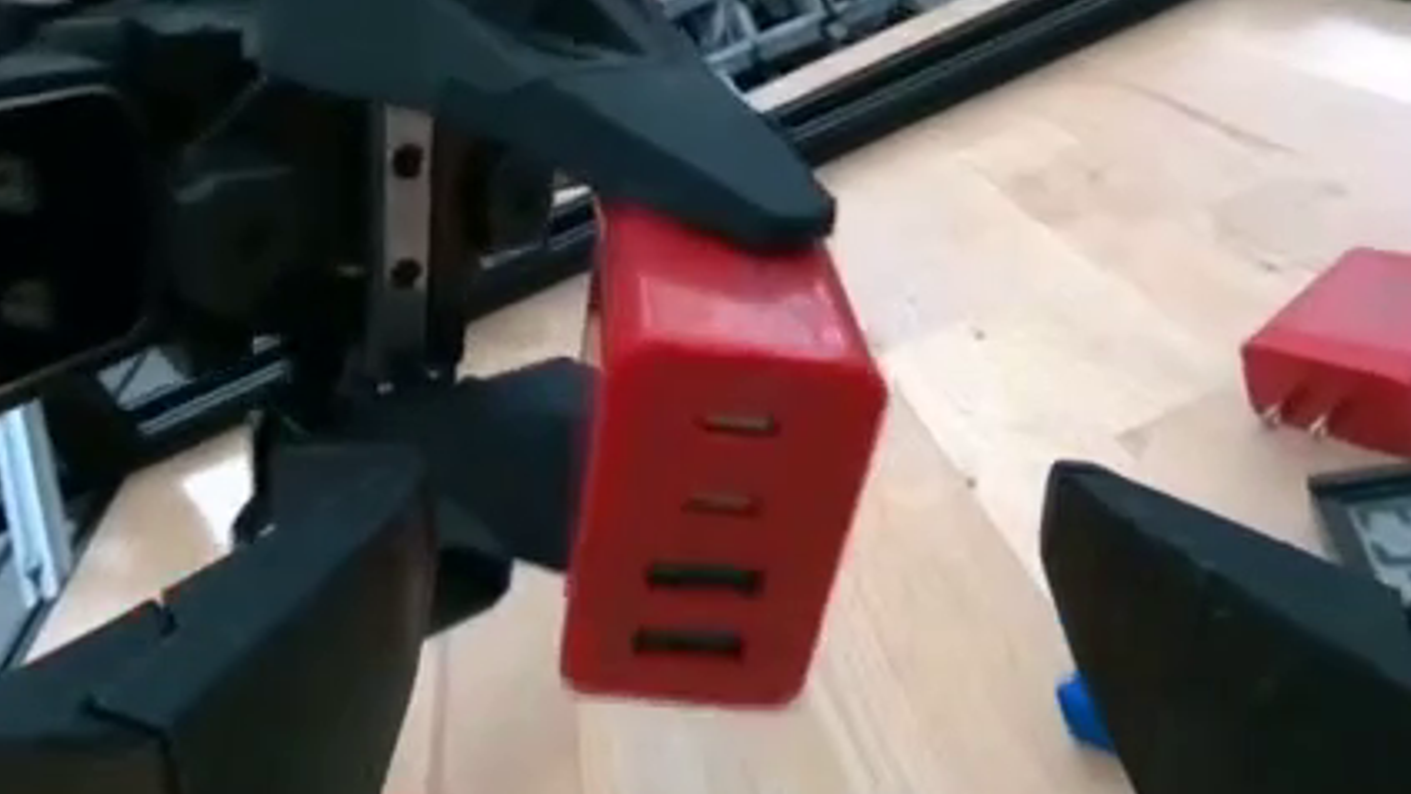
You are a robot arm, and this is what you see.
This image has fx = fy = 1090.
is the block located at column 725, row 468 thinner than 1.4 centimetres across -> no
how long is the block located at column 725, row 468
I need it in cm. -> 4.9
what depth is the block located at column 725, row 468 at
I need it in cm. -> 10.5
